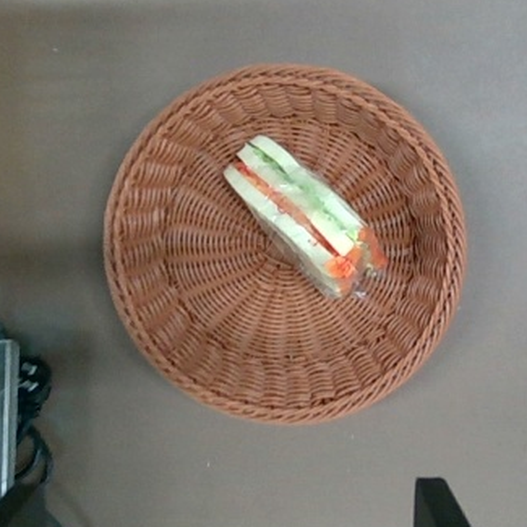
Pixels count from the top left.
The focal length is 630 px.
Prompt: Which one would be too big for the other's tight-fitting case, the reddish-brown wicker basket @ (213,302) or the plastic-wrapped sandwich?
Response: the reddish-brown wicker basket

Prompt: After setting the jaws for the plastic-wrapped sandwich and then reaching for the reddish-brown wicker basket @ (213,302), is the jaw gap too wide or too narrow?
Response: too narrow

